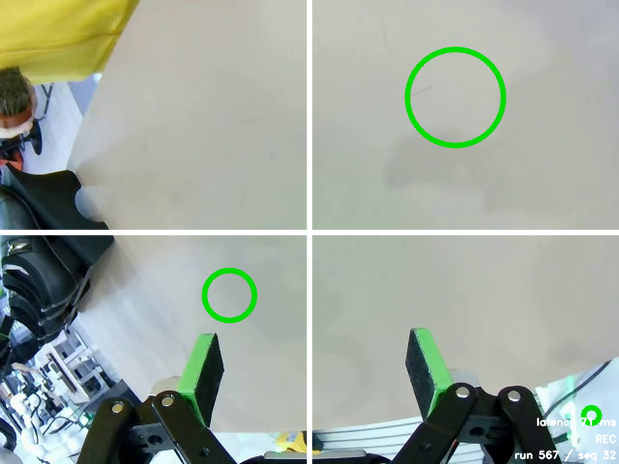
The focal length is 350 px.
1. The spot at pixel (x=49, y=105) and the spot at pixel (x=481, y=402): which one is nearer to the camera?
The spot at pixel (x=481, y=402)
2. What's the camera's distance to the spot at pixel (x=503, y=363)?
About 29.1cm
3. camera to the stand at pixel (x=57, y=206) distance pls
About 46.2cm
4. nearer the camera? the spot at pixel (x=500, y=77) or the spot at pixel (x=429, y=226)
The spot at pixel (x=500, y=77)
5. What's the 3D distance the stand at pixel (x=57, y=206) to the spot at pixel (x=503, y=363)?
About 64.1cm
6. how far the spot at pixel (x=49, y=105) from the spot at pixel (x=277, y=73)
About 297.0cm
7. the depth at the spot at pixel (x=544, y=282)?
About 24.5cm
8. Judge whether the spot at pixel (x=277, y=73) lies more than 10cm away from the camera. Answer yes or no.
Yes
